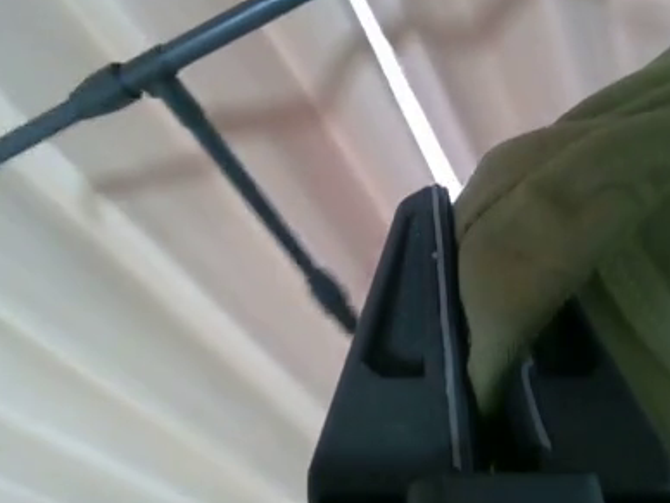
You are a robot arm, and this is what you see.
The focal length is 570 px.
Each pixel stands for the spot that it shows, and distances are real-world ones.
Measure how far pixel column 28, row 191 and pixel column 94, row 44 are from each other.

25.1 cm.

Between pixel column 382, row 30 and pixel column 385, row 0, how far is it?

3.2 cm.

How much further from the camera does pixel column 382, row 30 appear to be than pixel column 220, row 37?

15.1 cm.

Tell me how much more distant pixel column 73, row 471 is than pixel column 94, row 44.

58.1 cm.

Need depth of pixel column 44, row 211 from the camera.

82.1 cm.

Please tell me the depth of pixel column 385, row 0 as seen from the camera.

59.6 cm.

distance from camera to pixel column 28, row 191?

79.8 cm.

